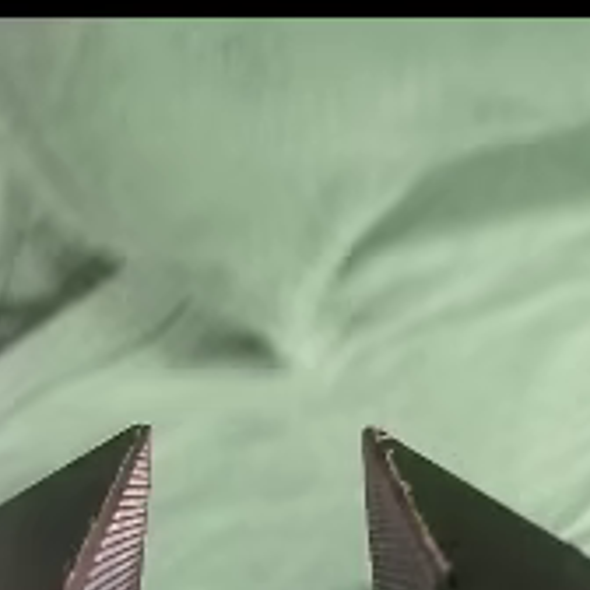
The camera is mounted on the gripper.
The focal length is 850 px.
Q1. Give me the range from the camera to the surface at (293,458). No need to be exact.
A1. 10 in.

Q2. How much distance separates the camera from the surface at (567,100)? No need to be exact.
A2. About 9 in from the camera.

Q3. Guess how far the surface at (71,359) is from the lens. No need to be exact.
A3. Around 8 in.

